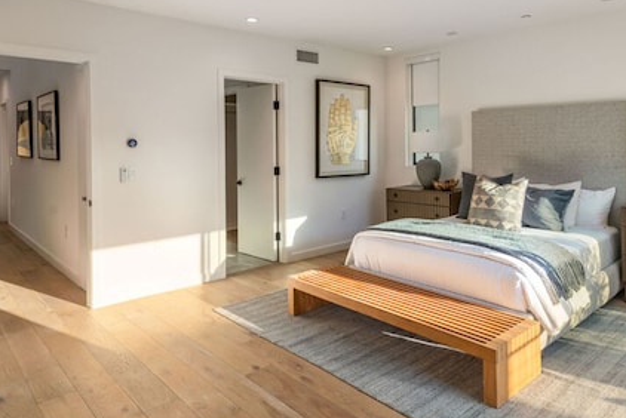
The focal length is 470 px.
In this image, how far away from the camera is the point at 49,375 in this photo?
3007 millimetres

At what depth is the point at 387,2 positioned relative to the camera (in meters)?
3.82

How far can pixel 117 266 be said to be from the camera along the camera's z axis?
14.1 ft

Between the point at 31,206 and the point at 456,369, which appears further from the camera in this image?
the point at 31,206

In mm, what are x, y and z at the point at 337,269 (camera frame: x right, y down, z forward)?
(208, 479, 3849)

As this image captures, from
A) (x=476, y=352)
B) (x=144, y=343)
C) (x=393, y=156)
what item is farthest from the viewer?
(x=393, y=156)

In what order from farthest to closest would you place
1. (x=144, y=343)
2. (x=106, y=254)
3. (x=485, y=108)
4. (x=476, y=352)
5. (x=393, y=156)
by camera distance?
1. (x=393, y=156)
2. (x=485, y=108)
3. (x=106, y=254)
4. (x=144, y=343)
5. (x=476, y=352)

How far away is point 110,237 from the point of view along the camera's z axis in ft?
13.9

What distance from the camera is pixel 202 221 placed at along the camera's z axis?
15.7 ft

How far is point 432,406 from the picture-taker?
7.98 ft

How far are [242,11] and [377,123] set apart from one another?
2.63 m

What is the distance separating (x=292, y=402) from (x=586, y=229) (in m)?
2.96

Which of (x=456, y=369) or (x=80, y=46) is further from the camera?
(x=80, y=46)

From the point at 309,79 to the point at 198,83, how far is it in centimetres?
138

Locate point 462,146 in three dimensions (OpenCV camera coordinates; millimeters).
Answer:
(1753, -742, 5363)

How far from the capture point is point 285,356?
122 inches

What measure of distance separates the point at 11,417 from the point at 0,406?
157 millimetres

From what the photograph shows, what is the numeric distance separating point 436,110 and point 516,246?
118 inches

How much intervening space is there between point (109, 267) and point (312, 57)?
3.07m

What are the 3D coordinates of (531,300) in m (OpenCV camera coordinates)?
(1.29, 0.54, 2.72)

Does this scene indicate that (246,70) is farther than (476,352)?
Yes

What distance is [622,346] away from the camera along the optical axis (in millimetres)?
2979

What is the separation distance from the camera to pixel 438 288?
322 centimetres
